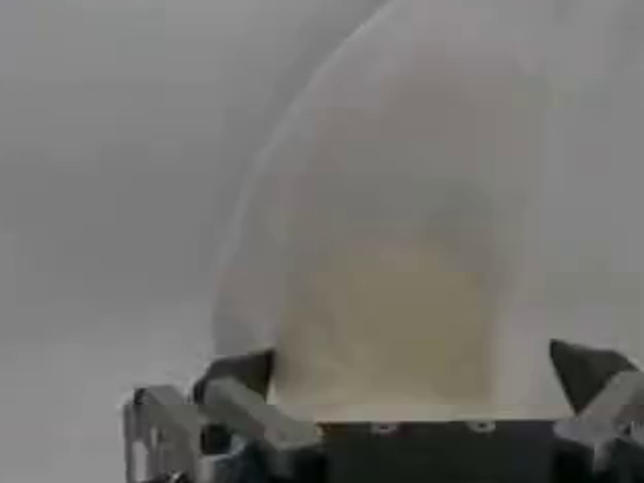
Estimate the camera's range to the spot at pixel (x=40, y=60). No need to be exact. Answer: Approximately 235 mm
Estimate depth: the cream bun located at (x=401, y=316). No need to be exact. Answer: Approximately 238 mm
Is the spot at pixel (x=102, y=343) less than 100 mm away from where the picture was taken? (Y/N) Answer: N
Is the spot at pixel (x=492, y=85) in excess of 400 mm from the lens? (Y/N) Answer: N
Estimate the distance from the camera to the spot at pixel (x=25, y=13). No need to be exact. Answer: Approximately 234 mm
